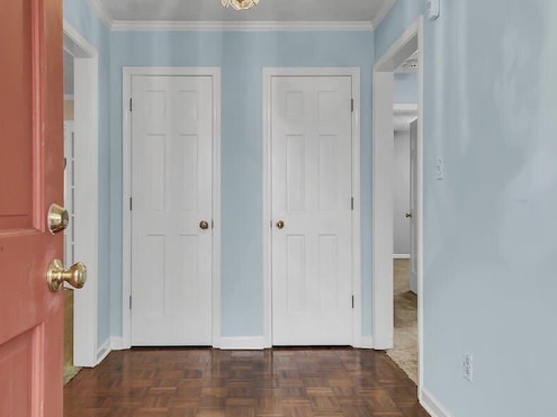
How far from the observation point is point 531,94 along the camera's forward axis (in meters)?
1.73

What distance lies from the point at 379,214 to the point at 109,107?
2172 millimetres

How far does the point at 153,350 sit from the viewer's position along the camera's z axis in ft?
11.8

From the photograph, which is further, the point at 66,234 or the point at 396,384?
the point at 66,234

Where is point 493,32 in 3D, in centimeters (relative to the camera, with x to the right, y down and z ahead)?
(84, -70, 199)

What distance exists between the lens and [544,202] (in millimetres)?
1659

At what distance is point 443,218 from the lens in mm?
2439

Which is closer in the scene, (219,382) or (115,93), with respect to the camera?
(219,382)

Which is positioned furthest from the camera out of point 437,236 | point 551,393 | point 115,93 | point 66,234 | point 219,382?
point 66,234

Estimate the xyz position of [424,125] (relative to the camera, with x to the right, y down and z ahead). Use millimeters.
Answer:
(783, -447, 2684)

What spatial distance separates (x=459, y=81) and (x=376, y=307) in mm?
1940

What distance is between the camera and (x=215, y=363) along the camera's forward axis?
332 cm

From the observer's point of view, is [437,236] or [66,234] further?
[66,234]

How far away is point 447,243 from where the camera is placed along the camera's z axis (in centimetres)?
239

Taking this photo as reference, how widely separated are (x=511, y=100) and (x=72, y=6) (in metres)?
2.43

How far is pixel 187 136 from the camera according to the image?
3.64 metres

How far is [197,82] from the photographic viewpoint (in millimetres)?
3659

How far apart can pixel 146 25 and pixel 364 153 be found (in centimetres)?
189

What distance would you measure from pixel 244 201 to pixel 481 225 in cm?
194

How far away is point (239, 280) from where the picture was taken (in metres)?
3.66

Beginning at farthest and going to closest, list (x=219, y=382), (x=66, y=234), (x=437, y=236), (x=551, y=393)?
1. (x=66, y=234)
2. (x=219, y=382)
3. (x=437, y=236)
4. (x=551, y=393)

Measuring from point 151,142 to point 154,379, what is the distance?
170cm

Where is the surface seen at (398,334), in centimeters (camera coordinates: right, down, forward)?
(101, 106, 416)
